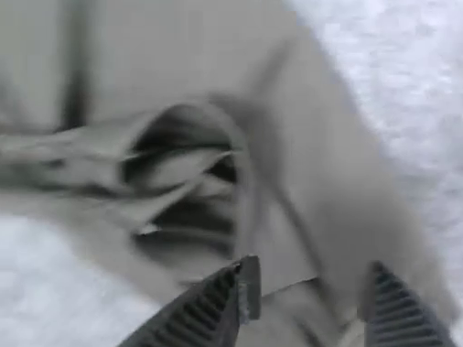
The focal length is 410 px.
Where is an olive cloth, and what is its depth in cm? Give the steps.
Position in the image: (163, 66)
Edges: (70, 232), (344, 88)
Size in pixels = √((344 − 70)² + (232 − 88)²) = 310 px
True size ≈ 12.8 cm
Depth = focal length × true size / size in pixels = 410 × 12.8 / 310 = 16.9 cm
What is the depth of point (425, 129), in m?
0.177
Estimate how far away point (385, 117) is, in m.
0.173
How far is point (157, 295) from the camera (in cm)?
18.2
